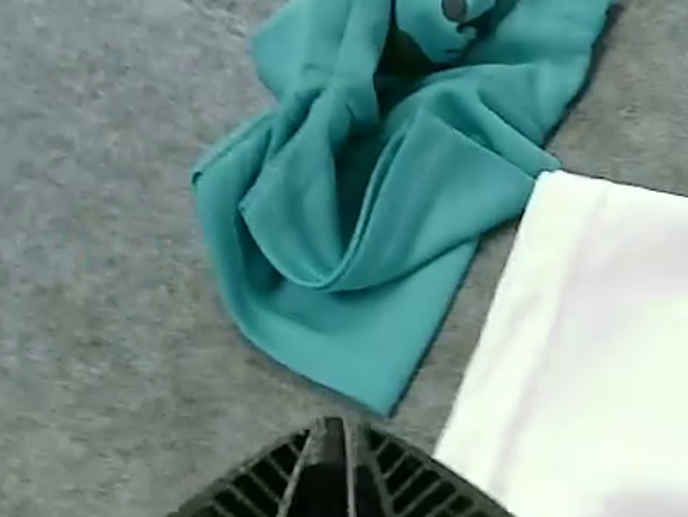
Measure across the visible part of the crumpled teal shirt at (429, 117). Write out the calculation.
True size ≈ 10.8 cm
Edge pixels: (260, 30), (538, 173)
Apparent size = √((538 - 260)² + (173 - 30)²) = 313 px
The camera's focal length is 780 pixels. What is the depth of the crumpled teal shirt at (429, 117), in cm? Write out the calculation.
Distance from the camera = focal length · true size / apparent size = 780 · 10.8 / 313 = 26.9 cm
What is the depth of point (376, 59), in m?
0.24
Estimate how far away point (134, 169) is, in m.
0.30
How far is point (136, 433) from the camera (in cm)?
25.6
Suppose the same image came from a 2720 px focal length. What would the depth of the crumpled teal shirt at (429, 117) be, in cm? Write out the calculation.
Distance from the camera = focal length · true size / apparent size = 2720 · 10.8 / 313 = 93.9 cm
